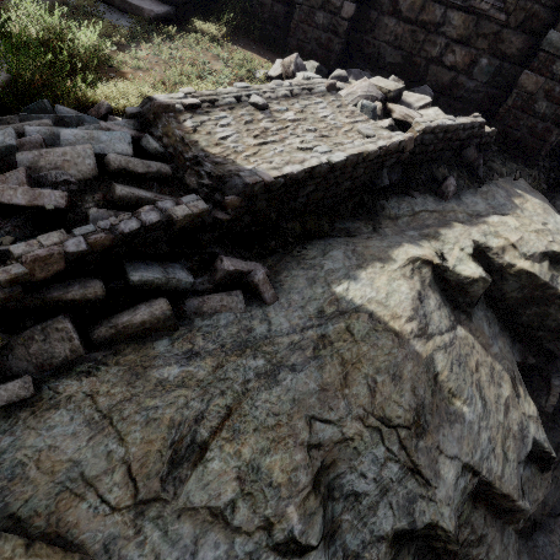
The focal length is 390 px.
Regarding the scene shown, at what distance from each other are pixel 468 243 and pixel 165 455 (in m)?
5.37

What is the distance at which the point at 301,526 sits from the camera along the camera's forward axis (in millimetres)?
2827

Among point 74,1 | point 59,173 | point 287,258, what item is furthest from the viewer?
point 74,1

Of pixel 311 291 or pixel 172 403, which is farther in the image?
pixel 311 291

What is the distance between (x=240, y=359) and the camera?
11.8 ft

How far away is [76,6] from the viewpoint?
8151mm

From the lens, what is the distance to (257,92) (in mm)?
5855

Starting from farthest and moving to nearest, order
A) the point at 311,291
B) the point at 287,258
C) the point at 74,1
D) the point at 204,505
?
the point at 74,1, the point at 287,258, the point at 311,291, the point at 204,505

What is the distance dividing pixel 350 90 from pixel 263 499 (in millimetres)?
6846

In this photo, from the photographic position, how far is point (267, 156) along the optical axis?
4.98m

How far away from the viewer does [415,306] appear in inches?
193

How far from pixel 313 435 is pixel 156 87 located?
6.17 meters

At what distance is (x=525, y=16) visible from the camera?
822cm

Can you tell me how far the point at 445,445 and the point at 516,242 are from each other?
13.7 ft

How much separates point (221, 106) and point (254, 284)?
9.00 ft

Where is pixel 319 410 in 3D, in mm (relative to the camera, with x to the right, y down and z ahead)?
(353, 1209, 3571)

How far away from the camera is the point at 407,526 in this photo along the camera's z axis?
133 inches

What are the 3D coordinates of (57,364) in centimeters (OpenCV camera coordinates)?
(-185, 70, 307)

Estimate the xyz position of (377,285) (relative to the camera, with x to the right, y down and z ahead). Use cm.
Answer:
(116, 9, 489)

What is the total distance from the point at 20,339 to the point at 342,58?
9.57 metres

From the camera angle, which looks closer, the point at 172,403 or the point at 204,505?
the point at 204,505

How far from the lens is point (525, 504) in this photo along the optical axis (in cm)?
466

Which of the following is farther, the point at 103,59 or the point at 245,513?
the point at 103,59
